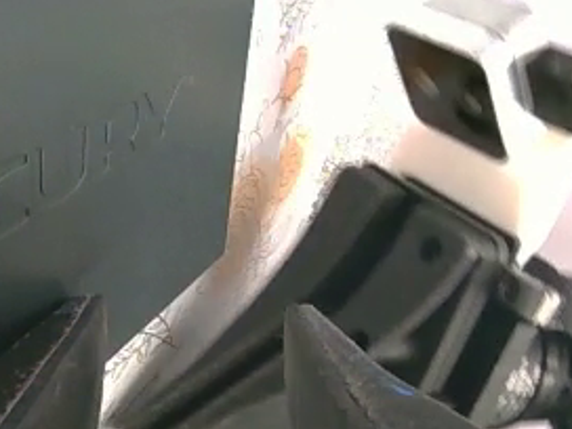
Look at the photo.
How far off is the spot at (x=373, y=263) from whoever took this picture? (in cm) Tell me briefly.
Its depth is about 23.9 cm.

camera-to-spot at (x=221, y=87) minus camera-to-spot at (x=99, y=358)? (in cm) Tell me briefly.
The spot at (x=221, y=87) is 3.0 cm farther back.

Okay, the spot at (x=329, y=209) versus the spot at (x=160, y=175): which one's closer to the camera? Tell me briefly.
Pretty sure it's the spot at (x=160, y=175).

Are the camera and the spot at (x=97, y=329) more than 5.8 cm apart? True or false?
True

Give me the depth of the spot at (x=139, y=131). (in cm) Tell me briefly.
Estimated at 14.8 cm.

